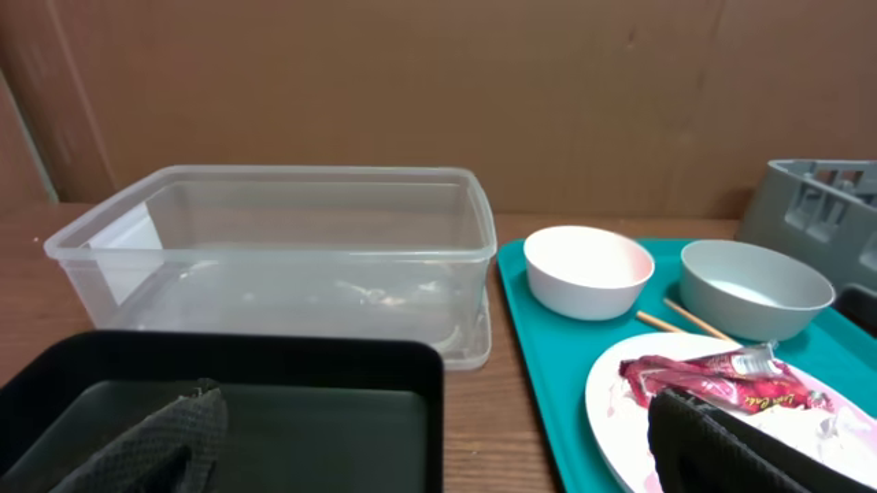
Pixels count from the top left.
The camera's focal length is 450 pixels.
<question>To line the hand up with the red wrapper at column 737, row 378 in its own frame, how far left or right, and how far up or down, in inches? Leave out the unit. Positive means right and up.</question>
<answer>[7.7, -5.2]</answer>
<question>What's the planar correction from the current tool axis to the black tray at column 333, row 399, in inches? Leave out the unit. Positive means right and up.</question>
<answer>[-3.0, -6.5]</answer>
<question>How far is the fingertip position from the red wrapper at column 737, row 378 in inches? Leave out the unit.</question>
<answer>11.1</answer>
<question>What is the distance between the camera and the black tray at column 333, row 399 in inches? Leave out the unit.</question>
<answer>12.6</answer>
